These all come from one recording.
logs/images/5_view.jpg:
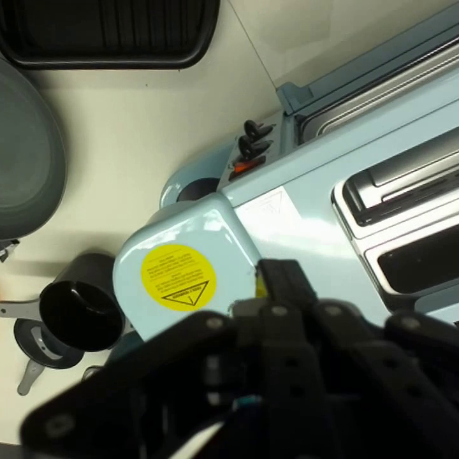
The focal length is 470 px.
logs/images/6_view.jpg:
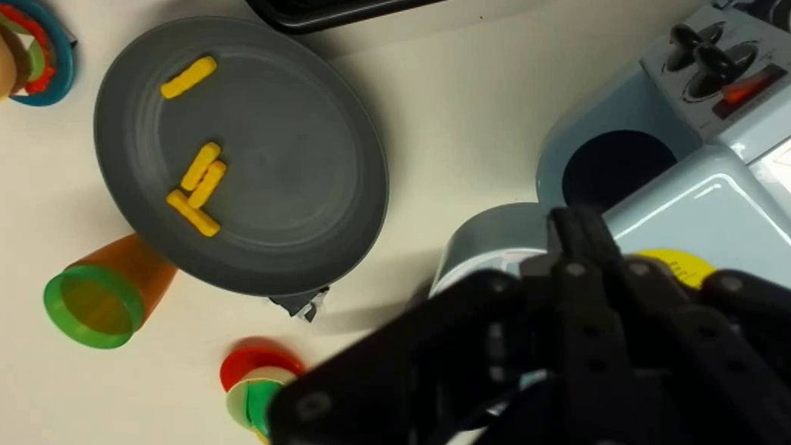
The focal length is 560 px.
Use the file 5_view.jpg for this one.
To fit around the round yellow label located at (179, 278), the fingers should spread 63 millimeters.
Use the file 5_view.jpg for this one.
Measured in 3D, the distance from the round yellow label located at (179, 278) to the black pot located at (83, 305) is 326 millimeters.
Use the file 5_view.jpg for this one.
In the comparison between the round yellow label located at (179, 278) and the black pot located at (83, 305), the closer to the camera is the round yellow label.
